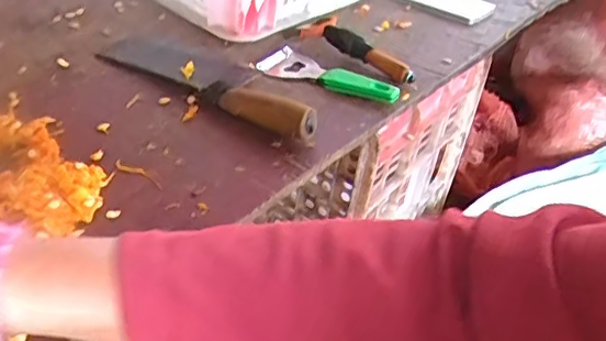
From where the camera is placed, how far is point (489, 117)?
1.156m

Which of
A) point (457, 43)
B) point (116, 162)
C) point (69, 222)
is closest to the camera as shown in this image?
point (69, 222)

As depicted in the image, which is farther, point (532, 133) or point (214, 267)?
point (532, 133)

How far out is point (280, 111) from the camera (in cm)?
53.4

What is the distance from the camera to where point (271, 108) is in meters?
0.539

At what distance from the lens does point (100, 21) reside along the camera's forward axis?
0.699 meters

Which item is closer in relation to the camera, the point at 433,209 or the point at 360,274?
the point at 360,274

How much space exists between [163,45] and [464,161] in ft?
1.987

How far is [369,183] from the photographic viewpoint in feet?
2.256

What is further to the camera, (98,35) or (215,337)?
(98,35)

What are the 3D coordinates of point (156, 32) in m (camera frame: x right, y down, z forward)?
(-0.160, -0.150, 0.688)

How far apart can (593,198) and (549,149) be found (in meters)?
0.115

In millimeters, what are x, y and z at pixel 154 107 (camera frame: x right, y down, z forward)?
(-136, -58, 575)

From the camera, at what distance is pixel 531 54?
3.744 ft

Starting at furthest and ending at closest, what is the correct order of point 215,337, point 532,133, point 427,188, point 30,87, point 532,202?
point 532,133 → point 532,202 → point 427,188 → point 30,87 → point 215,337

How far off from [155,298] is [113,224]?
218 millimetres

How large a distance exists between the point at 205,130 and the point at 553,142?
0.804 metres

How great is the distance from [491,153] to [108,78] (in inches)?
29.42

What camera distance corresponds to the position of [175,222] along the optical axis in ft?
1.540

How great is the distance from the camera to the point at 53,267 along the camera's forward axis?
0.244 metres

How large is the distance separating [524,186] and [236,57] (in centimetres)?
59.4

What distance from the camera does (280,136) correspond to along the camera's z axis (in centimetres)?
53.6

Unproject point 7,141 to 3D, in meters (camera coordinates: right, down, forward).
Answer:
(-0.236, -0.023, 0.502)
